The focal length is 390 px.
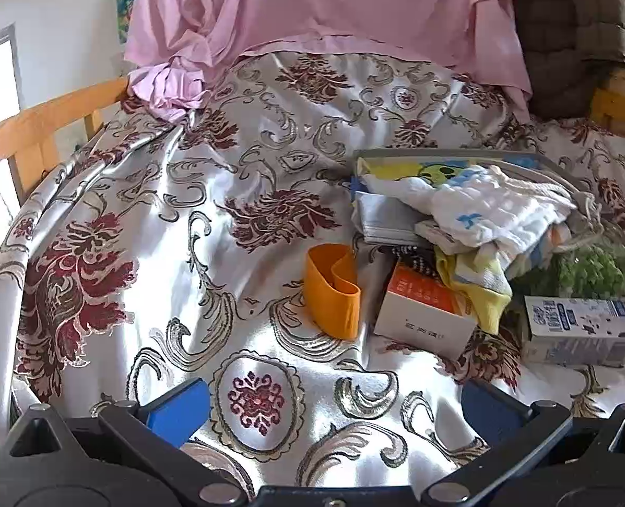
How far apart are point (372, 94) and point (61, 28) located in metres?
1.19

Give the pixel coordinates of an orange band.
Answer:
(333, 287)

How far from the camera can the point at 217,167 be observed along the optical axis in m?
0.54

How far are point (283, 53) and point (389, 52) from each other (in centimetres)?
25.3

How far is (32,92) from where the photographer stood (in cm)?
112.2

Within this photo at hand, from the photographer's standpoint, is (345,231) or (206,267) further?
(345,231)

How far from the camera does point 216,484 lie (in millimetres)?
60

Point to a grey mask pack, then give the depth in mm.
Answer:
(382, 222), 334 mm

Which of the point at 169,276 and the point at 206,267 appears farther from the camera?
the point at 206,267

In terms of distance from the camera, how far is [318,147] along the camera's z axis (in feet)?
2.20

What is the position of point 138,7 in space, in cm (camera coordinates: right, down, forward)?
(-55.1, -78.1, 95.8)

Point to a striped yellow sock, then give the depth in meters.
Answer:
[480,282], 0.276 meters

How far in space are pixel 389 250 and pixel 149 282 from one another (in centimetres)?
24.0

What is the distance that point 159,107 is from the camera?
29.26 inches

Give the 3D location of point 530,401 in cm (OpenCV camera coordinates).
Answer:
(16.9, 11.2, 25.3)

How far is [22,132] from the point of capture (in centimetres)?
45.1

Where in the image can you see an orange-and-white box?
(427, 308)

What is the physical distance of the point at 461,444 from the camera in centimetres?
21.6

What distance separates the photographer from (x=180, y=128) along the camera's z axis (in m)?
0.61

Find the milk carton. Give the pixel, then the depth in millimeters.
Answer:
[578,329], 281 millimeters

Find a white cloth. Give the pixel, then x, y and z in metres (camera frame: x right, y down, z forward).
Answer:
(492, 211), at (0.142, -0.036, 0.286)

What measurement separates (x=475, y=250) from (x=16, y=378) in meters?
0.36
